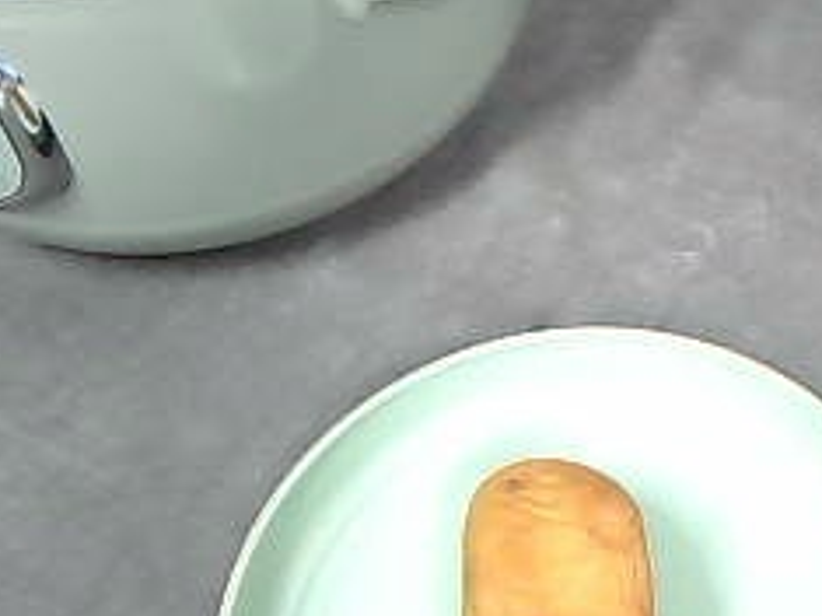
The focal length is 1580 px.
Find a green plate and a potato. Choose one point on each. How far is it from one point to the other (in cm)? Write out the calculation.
Green plate: pixel (792, 561), depth ≈ 45.9 cm
Potato: pixel (554, 533), depth ≈ 41.5 cm
Difference in the image plane ≈ 6.9 cm
Depth difference = 45.9 − 41.5 = 4.4 cm
Straight-line distance = √(difference in the image plane² + depth difference²) = √(6.9² + 4.4²) = 8.2 cm
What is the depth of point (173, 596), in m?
0.471
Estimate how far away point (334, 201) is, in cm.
52.3
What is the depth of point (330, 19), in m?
0.463
